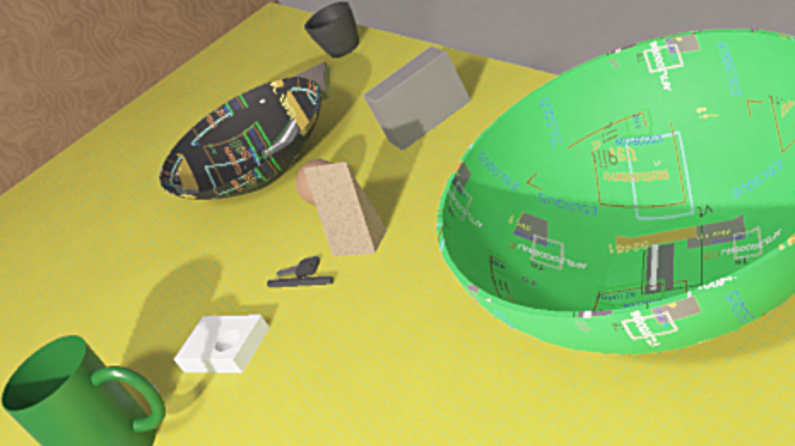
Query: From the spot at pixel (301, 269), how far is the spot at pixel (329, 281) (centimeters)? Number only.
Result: 4.3
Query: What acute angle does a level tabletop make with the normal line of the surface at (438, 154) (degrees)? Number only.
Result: 90
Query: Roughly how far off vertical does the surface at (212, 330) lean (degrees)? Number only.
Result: 89
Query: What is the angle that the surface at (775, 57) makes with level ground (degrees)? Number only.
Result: 78
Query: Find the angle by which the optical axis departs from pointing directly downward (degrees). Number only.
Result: 58
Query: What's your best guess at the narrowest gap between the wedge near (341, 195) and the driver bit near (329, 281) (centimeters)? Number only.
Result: 2.8
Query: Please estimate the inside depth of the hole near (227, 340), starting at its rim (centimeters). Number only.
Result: 0.9
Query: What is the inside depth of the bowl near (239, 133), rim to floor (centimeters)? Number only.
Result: 4.6
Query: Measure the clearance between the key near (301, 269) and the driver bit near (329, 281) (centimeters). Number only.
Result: 0.5
